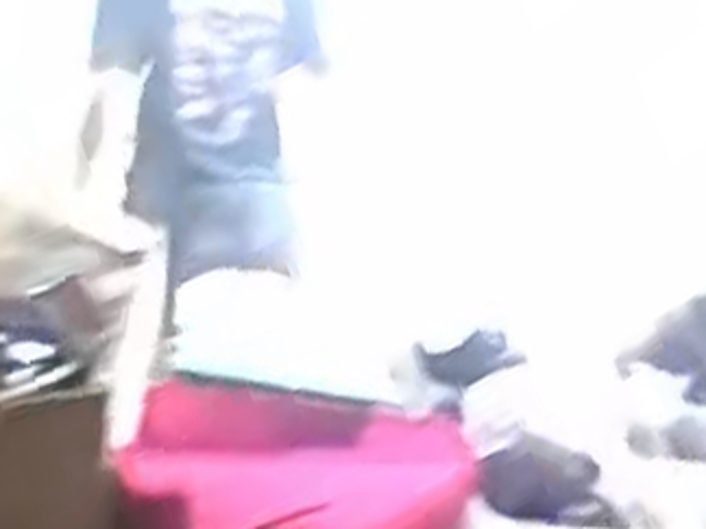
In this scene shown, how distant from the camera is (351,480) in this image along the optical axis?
0.799m

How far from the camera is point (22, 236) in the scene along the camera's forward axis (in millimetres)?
1062

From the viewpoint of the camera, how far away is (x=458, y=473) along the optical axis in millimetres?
796

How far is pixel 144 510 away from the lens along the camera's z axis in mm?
758

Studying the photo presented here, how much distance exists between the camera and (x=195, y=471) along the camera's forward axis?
78.2 cm

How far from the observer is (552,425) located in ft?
3.030
